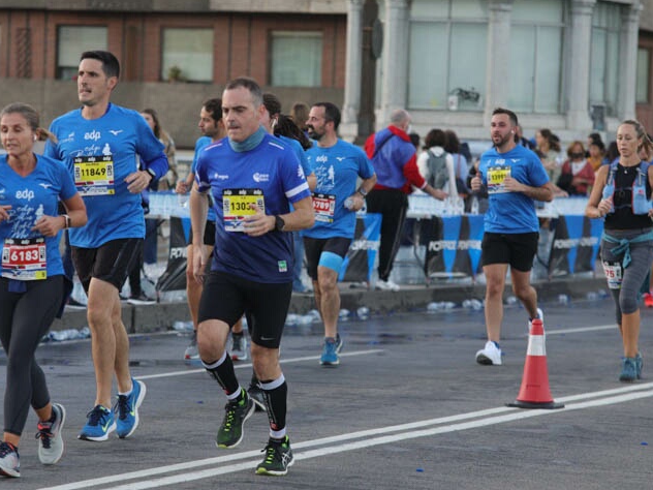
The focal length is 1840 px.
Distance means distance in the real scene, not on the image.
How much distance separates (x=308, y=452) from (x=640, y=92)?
39.3m

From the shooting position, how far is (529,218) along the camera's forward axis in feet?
48.6

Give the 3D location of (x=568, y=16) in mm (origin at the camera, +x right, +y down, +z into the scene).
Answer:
(4119, -3892, 31389)

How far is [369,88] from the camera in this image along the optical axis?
88.7ft

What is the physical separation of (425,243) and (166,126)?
78.7 ft

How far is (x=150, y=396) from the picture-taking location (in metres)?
12.1

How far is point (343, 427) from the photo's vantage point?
35.3ft

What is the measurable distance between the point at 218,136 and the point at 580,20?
19217mm

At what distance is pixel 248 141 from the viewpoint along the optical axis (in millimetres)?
9163

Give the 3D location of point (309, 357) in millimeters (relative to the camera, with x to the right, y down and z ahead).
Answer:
(-140, 918, 15119)

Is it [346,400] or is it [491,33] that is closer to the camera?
[346,400]

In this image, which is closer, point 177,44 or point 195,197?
point 195,197

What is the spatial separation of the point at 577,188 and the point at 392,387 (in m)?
13.0

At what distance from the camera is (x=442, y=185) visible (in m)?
23.2

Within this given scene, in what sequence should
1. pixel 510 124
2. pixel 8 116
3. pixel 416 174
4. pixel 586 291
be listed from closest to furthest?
pixel 8 116, pixel 510 124, pixel 416 174, pixel 586 291

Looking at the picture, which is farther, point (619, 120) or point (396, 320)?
point (619, 120)

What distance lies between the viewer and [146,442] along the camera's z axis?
9.98 metres

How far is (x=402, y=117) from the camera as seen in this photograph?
64.7ft

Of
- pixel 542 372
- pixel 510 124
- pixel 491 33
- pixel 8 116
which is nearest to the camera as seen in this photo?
pixel 8 116

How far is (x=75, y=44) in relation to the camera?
153 feet

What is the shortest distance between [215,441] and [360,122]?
56.9ft

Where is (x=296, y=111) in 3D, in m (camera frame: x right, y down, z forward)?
(-0.26, -1.14, 15.73)

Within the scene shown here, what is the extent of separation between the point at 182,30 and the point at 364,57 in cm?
1933
